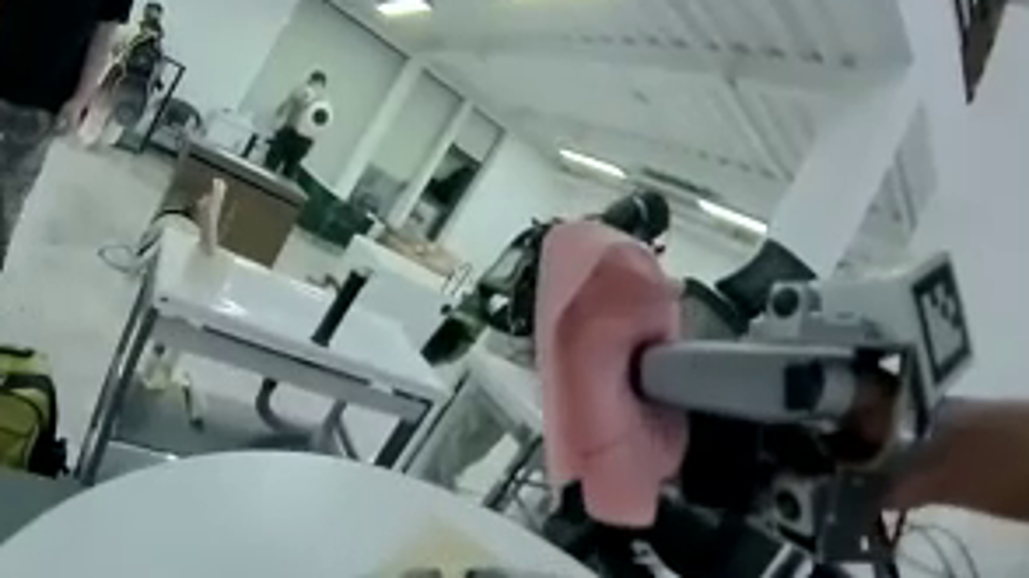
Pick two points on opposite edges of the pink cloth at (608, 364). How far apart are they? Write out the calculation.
Physical size ≈ 12.6 cm
Edges: (601, 223), (618, 528)
Apparent size = √((618 - 601)² + (528 - 223)²) = 305 px
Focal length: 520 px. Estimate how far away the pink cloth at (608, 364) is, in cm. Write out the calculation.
Distance = focal length · physical size / apparent size = 520 · 12.6 / 305 = 21.5 cm
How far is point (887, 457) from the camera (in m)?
0.199
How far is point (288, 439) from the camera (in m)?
1.366
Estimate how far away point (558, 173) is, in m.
5.499
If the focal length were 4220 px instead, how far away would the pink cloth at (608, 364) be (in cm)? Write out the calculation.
Distance = focal length · physical size / apparent size = 4220 · 12.6 / 305 = 174.3 cm
